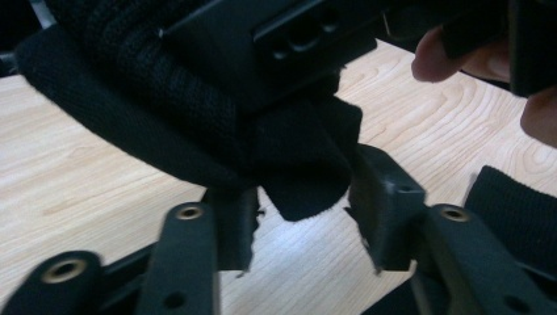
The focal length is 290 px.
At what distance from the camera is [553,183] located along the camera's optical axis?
0.879ft

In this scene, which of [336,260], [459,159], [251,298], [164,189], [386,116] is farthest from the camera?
[386,116]

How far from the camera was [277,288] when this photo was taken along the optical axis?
182mm

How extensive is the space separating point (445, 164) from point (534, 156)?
0.344 feet

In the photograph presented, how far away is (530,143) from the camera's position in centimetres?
31.3

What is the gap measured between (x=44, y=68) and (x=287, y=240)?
0.180 meters

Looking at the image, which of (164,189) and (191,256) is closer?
(191,256)

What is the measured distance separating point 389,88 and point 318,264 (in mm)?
280

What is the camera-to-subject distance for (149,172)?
24.8cm

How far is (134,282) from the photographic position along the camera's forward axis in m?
0.073

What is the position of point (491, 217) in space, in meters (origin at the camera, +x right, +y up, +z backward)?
(0.171, -0.048, -0.226)

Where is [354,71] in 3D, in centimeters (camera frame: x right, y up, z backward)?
(11.0, 12.6, -41.5)

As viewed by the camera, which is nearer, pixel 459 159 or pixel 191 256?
pixel 191 256

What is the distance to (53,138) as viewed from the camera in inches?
10.73

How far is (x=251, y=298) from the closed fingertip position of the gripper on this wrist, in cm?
10.5

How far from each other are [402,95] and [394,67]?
0.270 feet

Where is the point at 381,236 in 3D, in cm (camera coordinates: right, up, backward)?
(3.4, -2.6, -9.4)

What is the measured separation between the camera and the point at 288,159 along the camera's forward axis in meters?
0.067

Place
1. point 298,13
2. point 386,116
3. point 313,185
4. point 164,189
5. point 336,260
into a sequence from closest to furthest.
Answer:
1. point 298,13
2. point 313,185
3. point 336,260
4. point 164,189
5. point 386,116

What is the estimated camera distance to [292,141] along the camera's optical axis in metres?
0.066

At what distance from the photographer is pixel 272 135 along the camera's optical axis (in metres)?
0.067

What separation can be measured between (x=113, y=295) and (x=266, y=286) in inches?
5.03

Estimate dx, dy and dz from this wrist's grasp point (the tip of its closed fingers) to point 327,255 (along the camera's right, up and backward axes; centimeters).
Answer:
(2.5, -6.1, -8.7)

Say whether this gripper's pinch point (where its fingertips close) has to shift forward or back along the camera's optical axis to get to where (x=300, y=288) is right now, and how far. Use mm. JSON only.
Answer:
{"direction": "forward", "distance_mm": 69}

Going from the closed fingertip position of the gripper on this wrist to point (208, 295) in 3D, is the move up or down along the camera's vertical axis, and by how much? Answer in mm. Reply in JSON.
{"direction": "down", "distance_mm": 21}

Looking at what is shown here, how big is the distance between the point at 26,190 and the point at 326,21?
277mm

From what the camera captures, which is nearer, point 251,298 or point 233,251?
point 233,251
